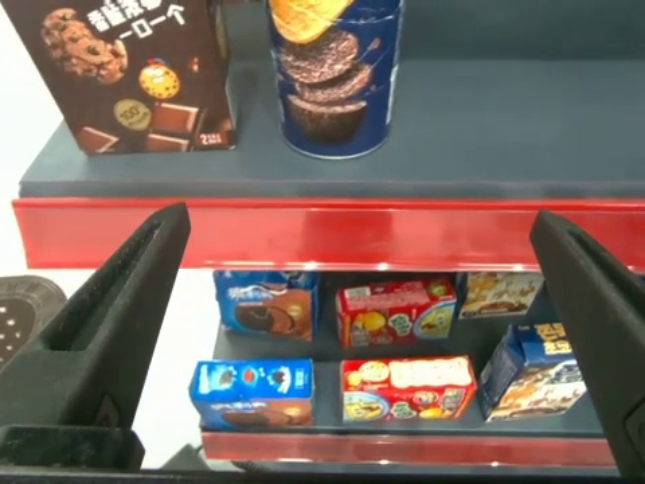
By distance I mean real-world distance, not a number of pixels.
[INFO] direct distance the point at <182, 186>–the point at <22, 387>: 143 millimetres
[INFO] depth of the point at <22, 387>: 70 millimetres
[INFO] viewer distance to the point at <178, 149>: 216 millimetres
